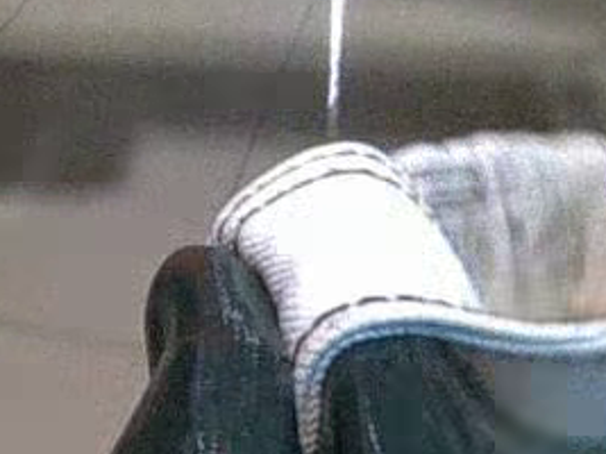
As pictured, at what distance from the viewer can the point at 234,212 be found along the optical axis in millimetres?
105

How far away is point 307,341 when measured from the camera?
0.078 m

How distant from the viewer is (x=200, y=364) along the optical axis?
2.83 inches

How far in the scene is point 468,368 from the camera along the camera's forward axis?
100mm

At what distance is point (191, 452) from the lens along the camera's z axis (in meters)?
0.064

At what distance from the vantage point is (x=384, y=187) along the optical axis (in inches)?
4.08
